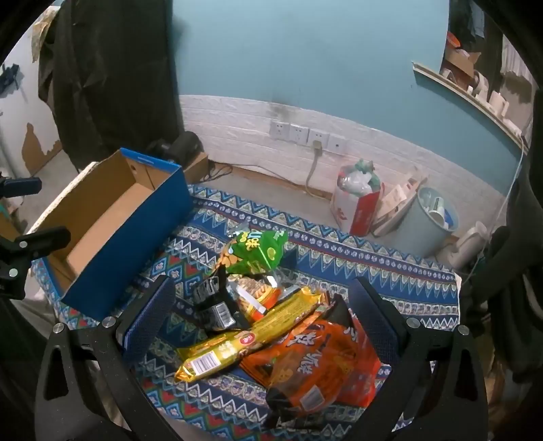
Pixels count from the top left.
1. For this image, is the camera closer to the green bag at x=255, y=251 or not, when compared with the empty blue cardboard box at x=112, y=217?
yes
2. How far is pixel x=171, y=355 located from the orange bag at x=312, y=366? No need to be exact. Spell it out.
twenty-one centimetres
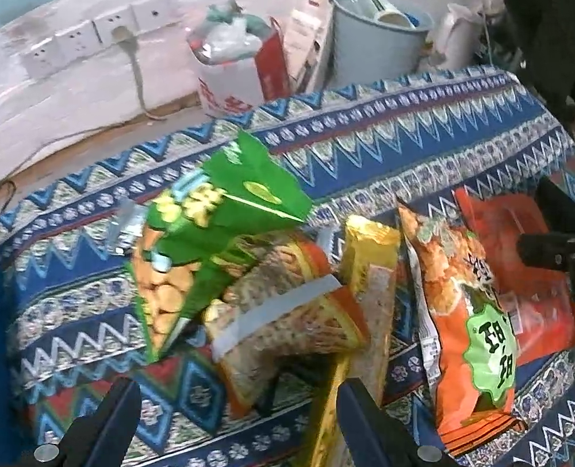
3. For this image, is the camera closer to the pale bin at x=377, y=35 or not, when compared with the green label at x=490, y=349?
no
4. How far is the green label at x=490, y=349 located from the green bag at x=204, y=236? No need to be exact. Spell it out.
eighteen centimetres
